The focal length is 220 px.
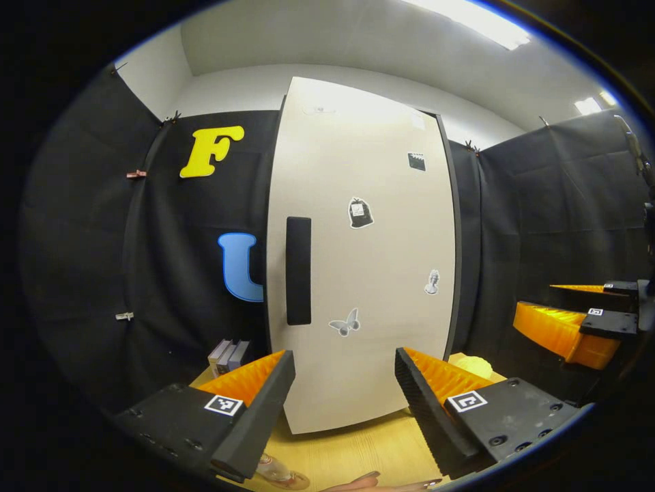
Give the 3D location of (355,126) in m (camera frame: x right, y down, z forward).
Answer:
(0.051, -0.264, 0.362)

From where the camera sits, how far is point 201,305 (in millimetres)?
760

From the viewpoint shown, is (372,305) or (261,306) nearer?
(372,305)

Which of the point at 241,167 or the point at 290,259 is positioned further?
the point at 241,167

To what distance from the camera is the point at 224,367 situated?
16.67 inches

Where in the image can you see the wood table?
(342, 454)

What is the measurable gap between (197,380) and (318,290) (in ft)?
2.407

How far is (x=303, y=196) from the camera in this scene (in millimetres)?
336

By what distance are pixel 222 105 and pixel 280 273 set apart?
1200mm

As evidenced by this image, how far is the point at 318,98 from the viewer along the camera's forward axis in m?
0.343

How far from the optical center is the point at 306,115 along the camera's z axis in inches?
13.29

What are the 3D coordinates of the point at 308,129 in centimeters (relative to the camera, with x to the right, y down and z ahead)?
(-3.8, -23.5, 33.8)

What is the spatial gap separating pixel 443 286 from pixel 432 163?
0.292 meters

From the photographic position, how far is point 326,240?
1.127ft

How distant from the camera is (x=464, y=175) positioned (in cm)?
95.3

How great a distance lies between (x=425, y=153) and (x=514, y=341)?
40.73 inches

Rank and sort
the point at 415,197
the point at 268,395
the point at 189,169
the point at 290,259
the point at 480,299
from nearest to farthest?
the point at 268,395
the point at 290,259
the point at 415,197
the point at 189,169
the point at 480,299

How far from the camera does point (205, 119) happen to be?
2.708 ft
